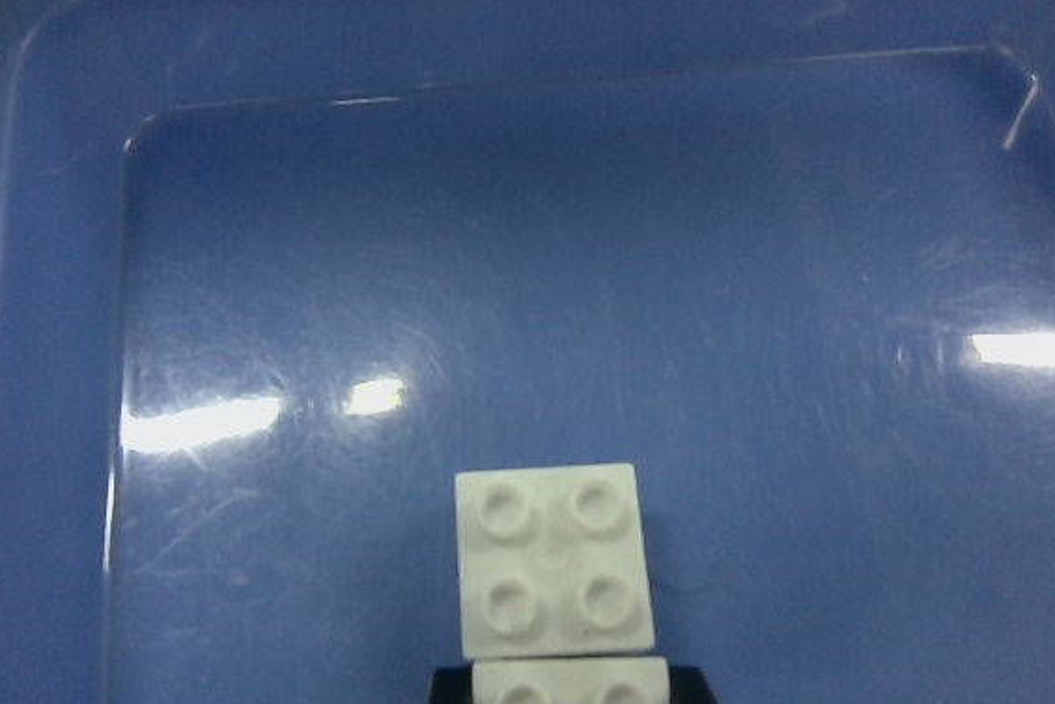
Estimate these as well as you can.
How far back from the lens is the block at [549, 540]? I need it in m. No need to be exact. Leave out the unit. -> 0.15
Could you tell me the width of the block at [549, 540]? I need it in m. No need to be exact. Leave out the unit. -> 0.03
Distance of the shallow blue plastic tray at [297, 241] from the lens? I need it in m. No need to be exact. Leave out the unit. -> 0.19
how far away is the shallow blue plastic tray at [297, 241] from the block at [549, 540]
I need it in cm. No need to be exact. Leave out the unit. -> 9
